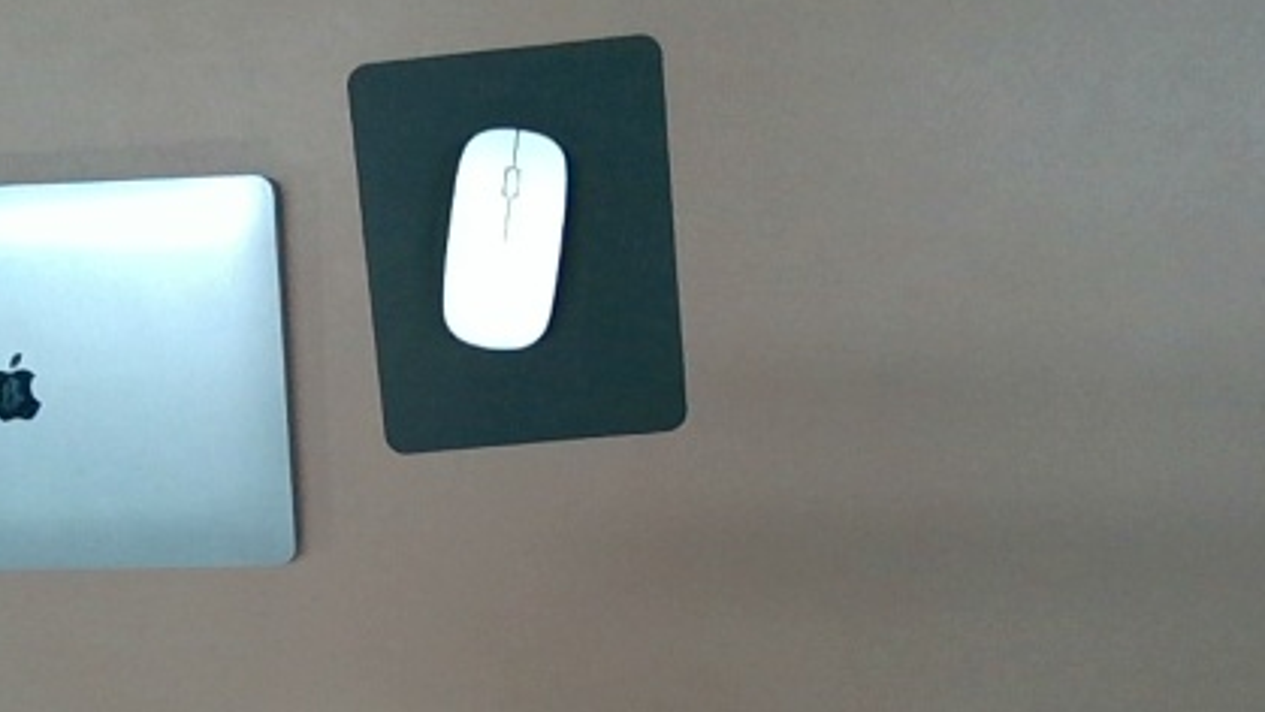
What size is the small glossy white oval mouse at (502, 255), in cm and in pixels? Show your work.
Actual size ≈ 11.5 cm
Opposite edges: (493, 349), (516, 130)
Apparent size = √((516 - 493)² + (349 - 130)²) = 220 px
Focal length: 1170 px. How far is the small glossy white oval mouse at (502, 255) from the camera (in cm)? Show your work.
Depth = focal length × actual size / apparent size = 1170 × 11.5 / 220 = 61.2 cm
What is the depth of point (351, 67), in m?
0.613
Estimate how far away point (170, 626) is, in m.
0.665
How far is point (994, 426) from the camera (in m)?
0.631
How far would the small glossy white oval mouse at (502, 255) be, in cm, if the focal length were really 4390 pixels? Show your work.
Depth = focal length × actual size / apparent size = 4390 × 11.5 / 220 = 229.5 cm
